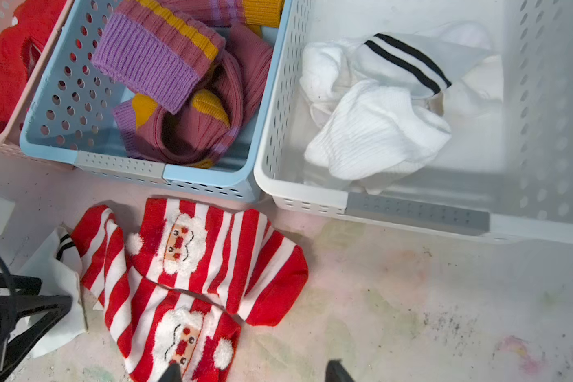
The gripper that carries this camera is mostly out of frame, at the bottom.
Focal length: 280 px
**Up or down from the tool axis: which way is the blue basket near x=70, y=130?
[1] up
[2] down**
1

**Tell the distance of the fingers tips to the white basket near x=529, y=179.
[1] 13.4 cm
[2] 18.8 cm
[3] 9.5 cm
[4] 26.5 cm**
4

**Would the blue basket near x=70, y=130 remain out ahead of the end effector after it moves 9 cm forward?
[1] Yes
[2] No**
1

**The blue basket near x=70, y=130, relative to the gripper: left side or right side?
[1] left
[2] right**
1

